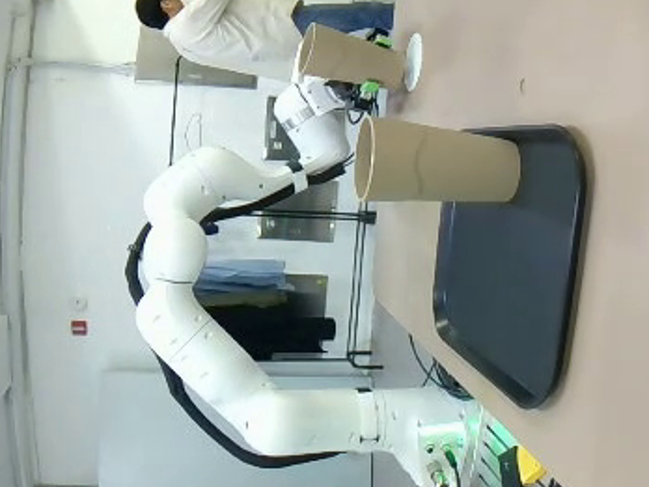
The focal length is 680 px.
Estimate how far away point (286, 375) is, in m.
4.598
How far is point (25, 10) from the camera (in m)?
3.467
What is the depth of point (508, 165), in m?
0.658
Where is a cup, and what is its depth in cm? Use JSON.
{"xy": [405, 161], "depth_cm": 62.4}
